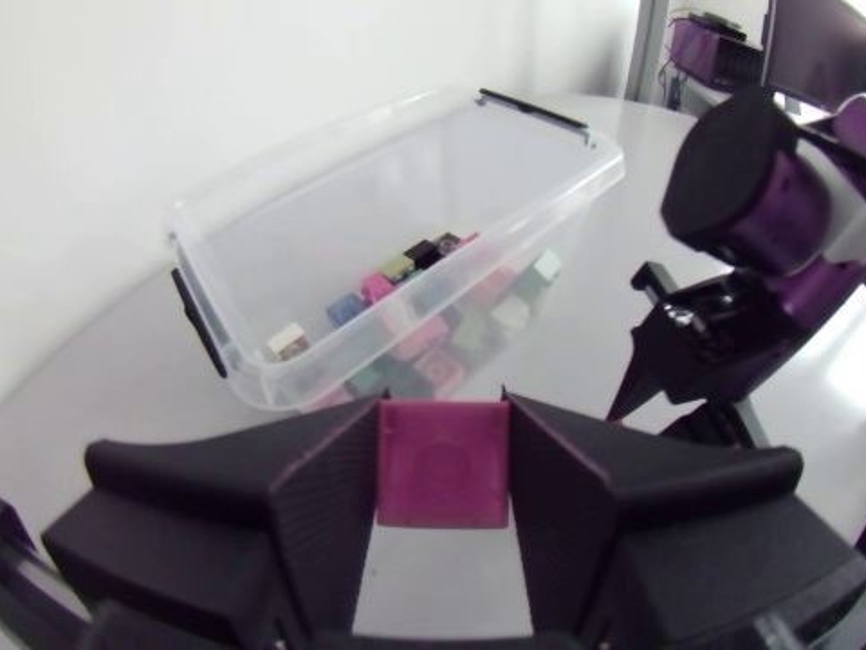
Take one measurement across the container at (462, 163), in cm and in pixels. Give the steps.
Real size ≈ 22.8 cm
Edge pixels: (359, 116), (461, 381)
Apparent size = sqrt((461 - 359)^2 + (381 - 116)^2) = 284 px
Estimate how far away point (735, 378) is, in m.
0.160
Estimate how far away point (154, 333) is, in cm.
37.7
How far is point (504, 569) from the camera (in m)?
0.232
